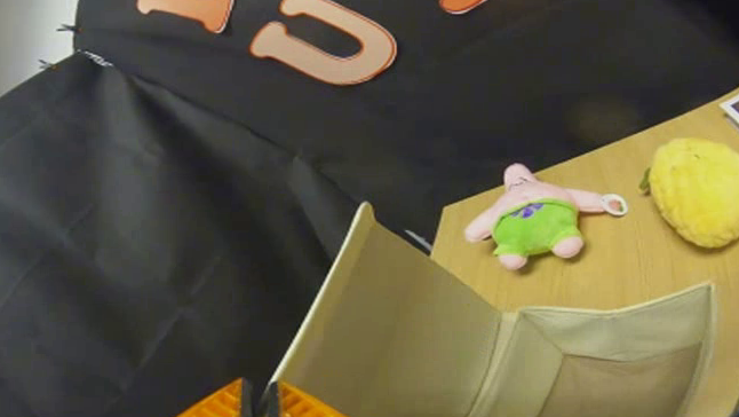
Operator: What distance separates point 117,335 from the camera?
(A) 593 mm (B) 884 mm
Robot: A
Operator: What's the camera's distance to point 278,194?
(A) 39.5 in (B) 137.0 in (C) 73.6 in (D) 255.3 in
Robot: A
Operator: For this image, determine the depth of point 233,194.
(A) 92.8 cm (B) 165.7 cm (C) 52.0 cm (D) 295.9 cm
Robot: A
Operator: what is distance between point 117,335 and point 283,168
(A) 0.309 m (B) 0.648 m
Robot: B
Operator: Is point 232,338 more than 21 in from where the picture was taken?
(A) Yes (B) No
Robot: A
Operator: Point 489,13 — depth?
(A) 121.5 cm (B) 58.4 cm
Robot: B
